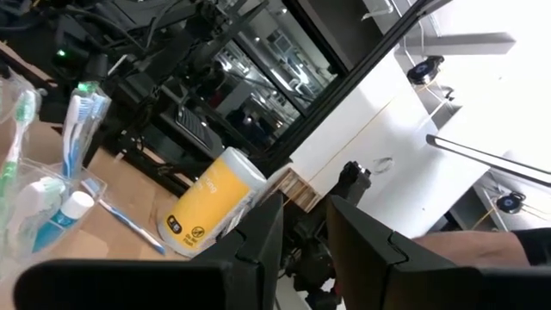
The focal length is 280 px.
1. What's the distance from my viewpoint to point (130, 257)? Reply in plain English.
Point (130, 257) lies at roughly 16.8 in from the camera.
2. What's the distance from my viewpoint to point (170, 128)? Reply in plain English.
Point (170, 128) lies at roughly 42.8 in from the camera.
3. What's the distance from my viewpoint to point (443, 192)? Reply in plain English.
Point (443, 192) lies at roughly 139.6 in from the camera.
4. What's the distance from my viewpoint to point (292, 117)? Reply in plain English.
Point (292, 117) lies at roughly 148.5 in from the camera.
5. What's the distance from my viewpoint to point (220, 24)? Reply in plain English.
Point (220, 24) lies at roughly 24.5 in from the camera.
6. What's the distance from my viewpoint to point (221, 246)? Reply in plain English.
Point (221, 246) lies at roughly 2.5 in from the camera.
